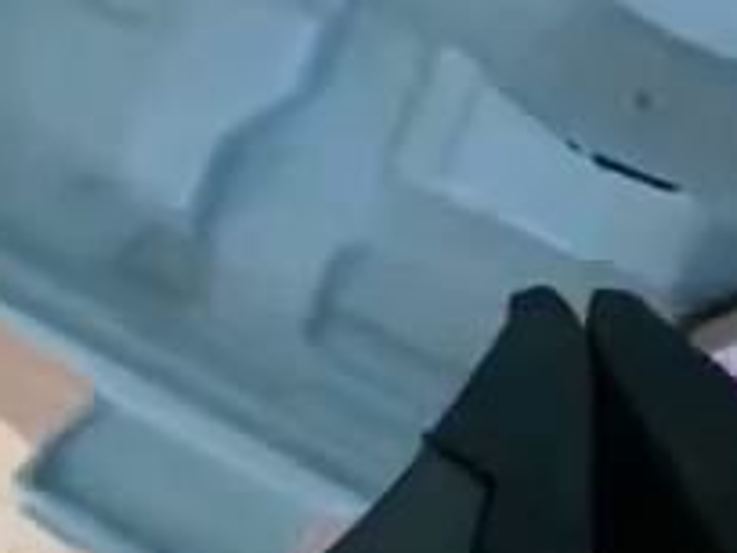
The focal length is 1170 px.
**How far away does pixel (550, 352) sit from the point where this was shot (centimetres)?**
Its depth is about 8.7 centimeters.

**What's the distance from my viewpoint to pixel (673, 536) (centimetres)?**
7.5 centimeters, roughly.

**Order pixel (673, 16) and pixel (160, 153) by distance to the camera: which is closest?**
Should be pixel (673, 16).

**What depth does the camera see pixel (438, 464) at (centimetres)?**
The camera is 7.1 centimeters from pixel (438, 464).

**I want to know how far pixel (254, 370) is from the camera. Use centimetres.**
Around 18.4 centimeters.

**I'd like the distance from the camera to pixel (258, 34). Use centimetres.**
Pixel (258, 34) sits about 18.1 centimeters away.

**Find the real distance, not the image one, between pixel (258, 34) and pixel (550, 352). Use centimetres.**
Looks like 10.7 centimeters.

